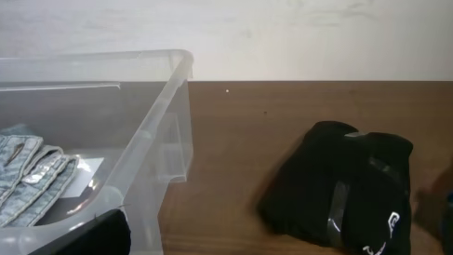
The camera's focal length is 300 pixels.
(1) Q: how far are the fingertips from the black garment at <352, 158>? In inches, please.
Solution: about 9.1 inches
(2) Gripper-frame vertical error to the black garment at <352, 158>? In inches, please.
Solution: down by 3.9 inches
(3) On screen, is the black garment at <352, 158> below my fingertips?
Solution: no
